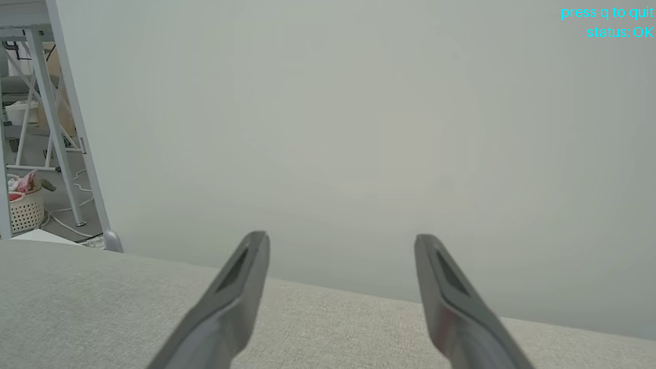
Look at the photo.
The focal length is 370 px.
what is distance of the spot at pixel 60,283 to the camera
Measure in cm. 42.3
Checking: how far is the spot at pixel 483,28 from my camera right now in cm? 46.6
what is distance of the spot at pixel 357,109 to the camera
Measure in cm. 54.6
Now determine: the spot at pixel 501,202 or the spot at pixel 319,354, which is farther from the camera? spot at pixel 501,202
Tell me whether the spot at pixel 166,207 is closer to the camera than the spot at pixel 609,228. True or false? false
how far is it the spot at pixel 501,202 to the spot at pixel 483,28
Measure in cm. 23.0
